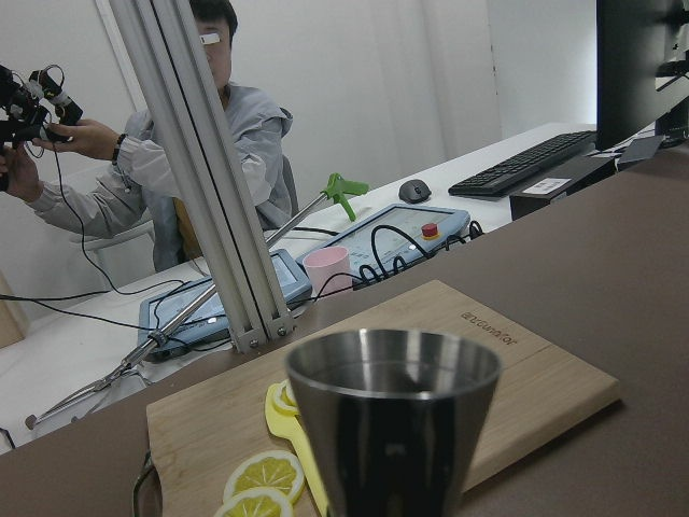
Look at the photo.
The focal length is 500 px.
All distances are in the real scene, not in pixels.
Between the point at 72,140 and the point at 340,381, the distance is one hundred five centimetres.
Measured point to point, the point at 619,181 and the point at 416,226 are thirty-six centimetres apart.
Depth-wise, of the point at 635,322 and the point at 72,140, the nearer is the point at 635,322.
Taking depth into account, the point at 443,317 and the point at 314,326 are fourteen centimetres apart.
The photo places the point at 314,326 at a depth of fifty-five centimetres.
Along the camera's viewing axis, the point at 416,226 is ninety-seven centimetres out.
